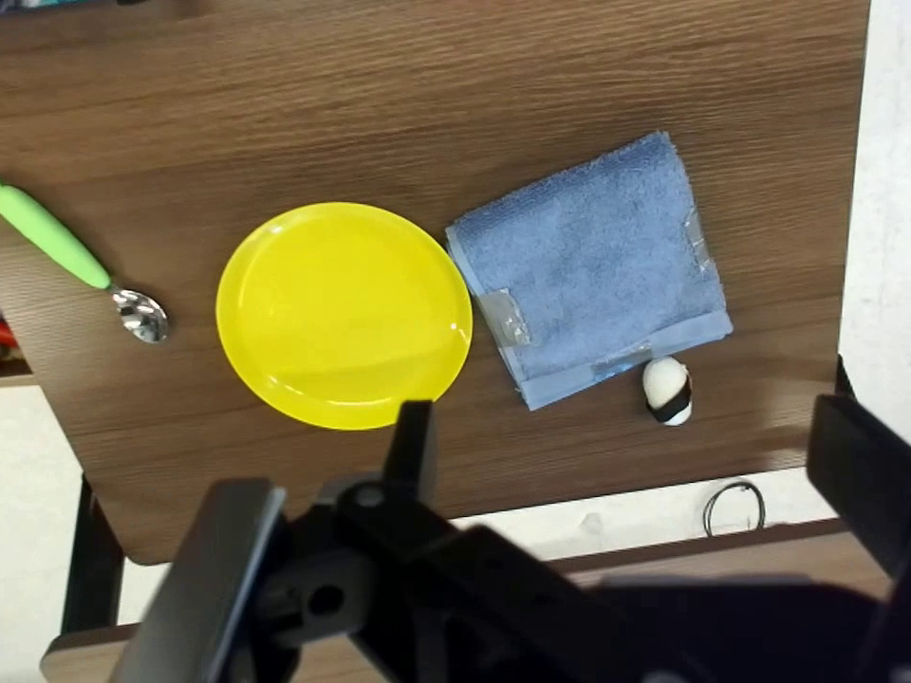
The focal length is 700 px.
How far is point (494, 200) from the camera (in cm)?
49.5
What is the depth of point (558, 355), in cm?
53.3
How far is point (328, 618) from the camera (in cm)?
11.2
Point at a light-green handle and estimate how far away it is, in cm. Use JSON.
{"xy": [72, 257], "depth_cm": 47.1}
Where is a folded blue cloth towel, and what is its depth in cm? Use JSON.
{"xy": [595, 257], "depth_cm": 49.9}
